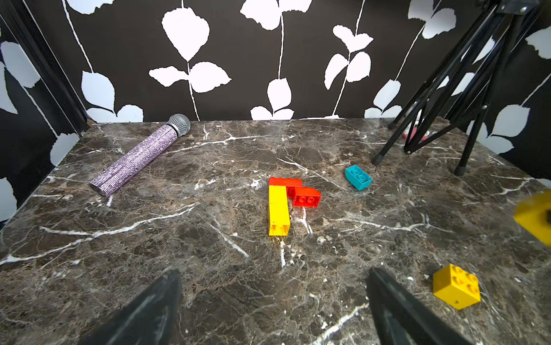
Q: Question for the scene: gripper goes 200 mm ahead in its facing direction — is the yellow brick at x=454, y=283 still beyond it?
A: no
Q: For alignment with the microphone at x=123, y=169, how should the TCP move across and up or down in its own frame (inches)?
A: left 10.6 in and down 2.9 in
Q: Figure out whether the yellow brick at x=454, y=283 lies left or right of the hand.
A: right
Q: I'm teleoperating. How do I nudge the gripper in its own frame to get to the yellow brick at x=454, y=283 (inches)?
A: right 9.6 in, down 6.1 in and forward 4.0 in
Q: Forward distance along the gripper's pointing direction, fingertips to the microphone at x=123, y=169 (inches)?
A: approximately 9.9 in
